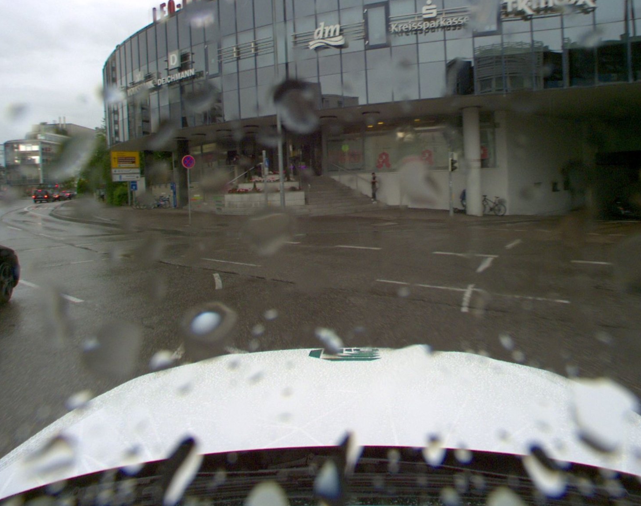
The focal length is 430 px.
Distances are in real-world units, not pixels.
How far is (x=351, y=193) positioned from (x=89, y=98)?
1106 inches

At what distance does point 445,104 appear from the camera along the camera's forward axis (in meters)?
19.3

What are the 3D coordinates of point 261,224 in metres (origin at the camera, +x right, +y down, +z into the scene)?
(-2.65, -1.30, 19.29)

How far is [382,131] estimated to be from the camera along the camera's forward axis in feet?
84.4

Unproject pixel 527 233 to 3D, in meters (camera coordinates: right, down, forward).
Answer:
(7.00, -0.68, 14.25)

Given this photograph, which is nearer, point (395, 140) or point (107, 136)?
point (395, 140)

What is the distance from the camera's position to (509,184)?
22.7 m

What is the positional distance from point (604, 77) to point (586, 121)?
14.0 meters

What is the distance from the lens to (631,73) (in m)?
15.8

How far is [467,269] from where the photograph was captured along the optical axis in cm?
798

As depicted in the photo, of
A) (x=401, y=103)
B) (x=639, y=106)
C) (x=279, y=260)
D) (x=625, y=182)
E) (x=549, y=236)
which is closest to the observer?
(x=279, y=260)

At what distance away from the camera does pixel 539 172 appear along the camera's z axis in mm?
24800

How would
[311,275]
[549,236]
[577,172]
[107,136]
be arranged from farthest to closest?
[107,136] → [577,172] → [549,236] → [311,275]

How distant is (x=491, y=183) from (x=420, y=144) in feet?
14.5

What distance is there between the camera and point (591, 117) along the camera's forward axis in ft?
86.2

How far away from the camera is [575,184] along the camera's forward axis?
28220 millimetres

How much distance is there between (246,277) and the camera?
8102mm

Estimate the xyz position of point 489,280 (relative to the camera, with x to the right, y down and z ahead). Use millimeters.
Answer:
(2716, 419, 6901)

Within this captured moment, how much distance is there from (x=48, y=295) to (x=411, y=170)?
16456mm

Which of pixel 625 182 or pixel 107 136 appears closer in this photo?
pixel 625 182

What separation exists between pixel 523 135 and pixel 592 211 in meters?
10.1

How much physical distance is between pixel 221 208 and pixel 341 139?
8102mm

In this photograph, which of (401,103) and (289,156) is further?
(289,156)
